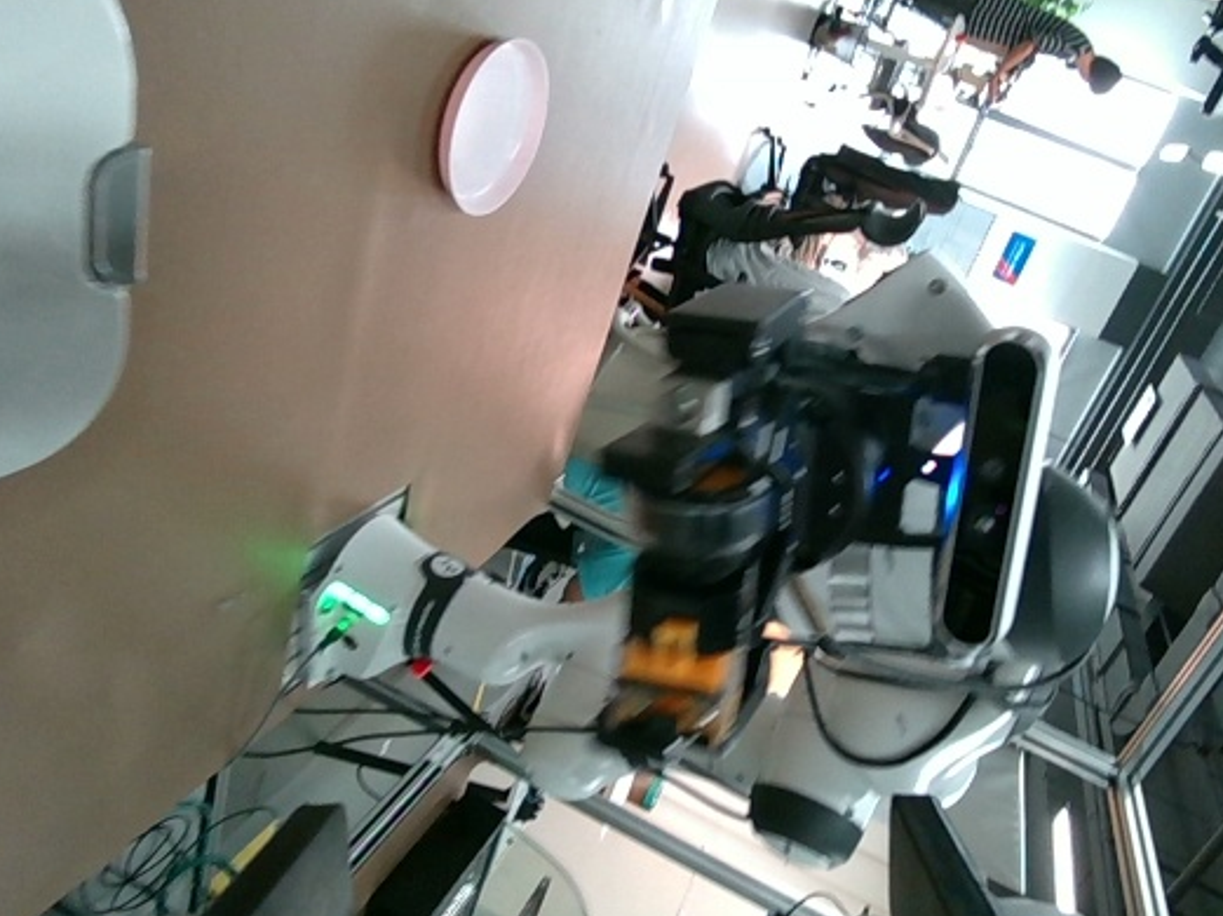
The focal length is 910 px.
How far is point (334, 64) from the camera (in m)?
0.736
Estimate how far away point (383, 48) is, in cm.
78.3
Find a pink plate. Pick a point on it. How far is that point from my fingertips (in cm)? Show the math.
Where the fingertips would meet: at (626, 812), depth ≈ 16.4 cm
Pink plate: at (496, 106), depth ≈ 98.1 cm
Ahead = object depth - fingertip depth = 98.1 - 16.4 = 81.7 cm
Right of the fingertips ≈ -19.2 cm
Down from the fingertips ≈ -45.3 cm
Straight-line distance = √(ahead² + right² + down²) = √(81.7² + (-19.2)² + (-45.3)²) = 95.4 cm
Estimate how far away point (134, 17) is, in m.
0.555
